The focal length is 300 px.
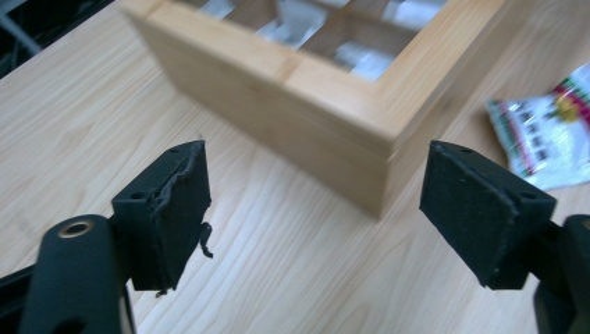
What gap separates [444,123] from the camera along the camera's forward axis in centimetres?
19.5

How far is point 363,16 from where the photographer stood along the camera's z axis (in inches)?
8.06

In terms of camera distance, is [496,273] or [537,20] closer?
[496,273]

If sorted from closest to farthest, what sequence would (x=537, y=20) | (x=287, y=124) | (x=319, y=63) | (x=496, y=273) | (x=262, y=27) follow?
(x=496, y=273) → (x=319, y=63) → (x=287, y=124) → (x=262, y=27) → (x=537, y=20)

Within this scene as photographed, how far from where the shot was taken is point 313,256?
189 mm

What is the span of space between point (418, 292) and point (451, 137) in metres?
0.112

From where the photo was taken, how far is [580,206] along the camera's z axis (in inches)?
6.96

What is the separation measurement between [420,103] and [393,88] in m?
0.014

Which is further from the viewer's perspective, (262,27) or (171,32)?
(262,27)

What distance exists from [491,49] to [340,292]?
0.183m

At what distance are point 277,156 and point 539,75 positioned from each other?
0.210 metres

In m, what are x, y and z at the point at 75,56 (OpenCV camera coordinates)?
(-0.262, -0.133, 0.358)

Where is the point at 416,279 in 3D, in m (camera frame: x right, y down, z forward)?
(0.070, 0.064, 0.172)

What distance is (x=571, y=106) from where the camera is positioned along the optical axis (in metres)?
0.195

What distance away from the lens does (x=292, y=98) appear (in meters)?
0.149

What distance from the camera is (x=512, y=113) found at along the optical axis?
0.658ft

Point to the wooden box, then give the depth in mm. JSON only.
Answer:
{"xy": [334, 89], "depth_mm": 139}

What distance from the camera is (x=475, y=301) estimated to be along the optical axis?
0.161 metres
